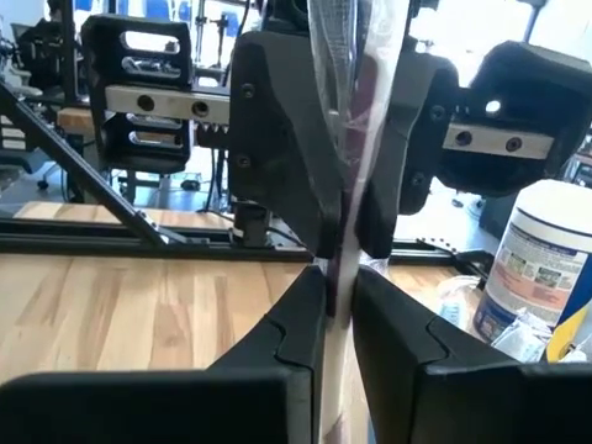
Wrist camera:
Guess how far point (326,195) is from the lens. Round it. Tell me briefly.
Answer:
Roughly 4 inches from the viewpoint.
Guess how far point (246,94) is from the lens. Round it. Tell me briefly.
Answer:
Roughly 5 inches from the viewpoint.
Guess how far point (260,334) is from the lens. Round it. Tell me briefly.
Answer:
Roughly 3 inches from the viewpoint.
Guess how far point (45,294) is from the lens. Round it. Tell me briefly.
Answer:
Roughly 18 inches from the viewpoint.
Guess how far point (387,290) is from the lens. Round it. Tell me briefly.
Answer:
Roughly 3 inches from the viewpoint.
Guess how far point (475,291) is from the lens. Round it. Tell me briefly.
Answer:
Roughly 25 inches from the viewpoint.
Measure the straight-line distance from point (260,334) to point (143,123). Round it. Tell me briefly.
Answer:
~5 inches
